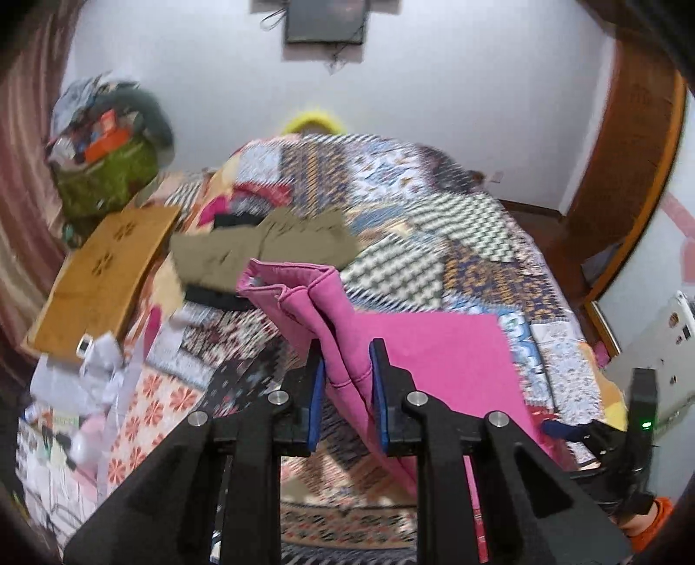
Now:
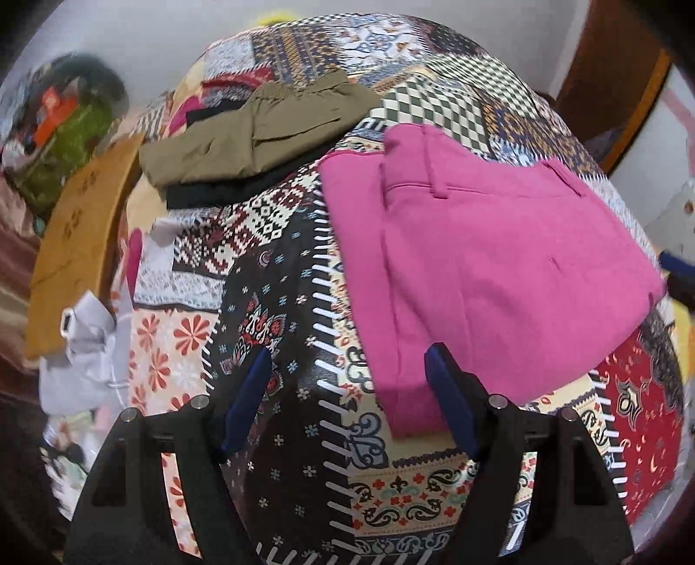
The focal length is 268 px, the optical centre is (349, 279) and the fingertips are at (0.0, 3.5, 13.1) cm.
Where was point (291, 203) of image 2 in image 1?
[271, 331]
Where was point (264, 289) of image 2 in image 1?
[238, 392]
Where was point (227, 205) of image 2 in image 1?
[229, 312]
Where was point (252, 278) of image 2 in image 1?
[231, 377]
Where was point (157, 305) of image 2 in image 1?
[163, 369]
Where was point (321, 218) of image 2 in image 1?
[282, 355]
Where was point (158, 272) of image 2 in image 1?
[168, 347]
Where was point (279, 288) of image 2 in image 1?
[245, 394]
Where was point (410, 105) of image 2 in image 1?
[373, 269]
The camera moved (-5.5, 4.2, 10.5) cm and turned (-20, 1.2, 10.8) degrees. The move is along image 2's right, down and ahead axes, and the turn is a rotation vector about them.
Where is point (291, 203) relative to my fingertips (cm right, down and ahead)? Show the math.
Match in image 1: (271, 331)
Lens distortion: too large to triangulate
Estimated depth ≈ 24.6 cm
Right of the camera ≈ -5.6 cm
Down from the camera ≈ -7.4 cm
Offset = (right, down, depth) − fingertips = (-5.6, -7.4, 24.6) − (0.0, 3.5, 13.1) = (-5.6, -10.9, 11.5) cm
Is that point where the fingertips would close? no
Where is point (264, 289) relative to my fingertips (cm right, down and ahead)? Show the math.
Match in image 1: (238, 392)
Lens distortion: too large to triangulate
Estimated depth ≈ 18.8 cm
Right of the camera ≈ -6.2 cm
Down from the camera ≈ 0.7 cm
Offset = (right, down, depth) − fingertips = (-6.2, 0.7, 18.8) − (0.0, 3.5, 13.1) = (-6.2, -2.8, 5.7) cm
Is that point where the fingertips would close? no
